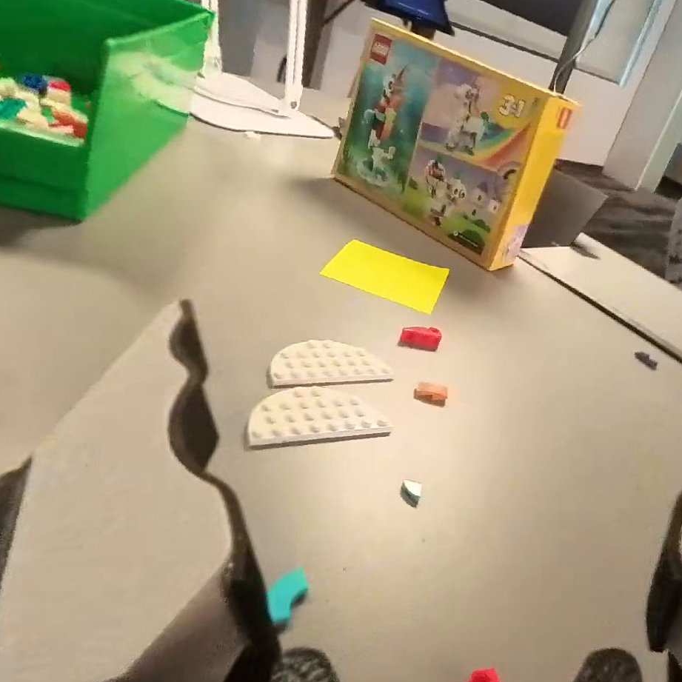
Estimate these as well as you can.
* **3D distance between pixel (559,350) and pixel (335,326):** 15 cm
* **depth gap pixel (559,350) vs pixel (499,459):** 11 cm
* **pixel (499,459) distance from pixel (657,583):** 21 cm
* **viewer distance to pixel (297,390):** 28 cm
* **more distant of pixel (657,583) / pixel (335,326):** pixel (335,326)
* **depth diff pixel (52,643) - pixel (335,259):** -35 cm
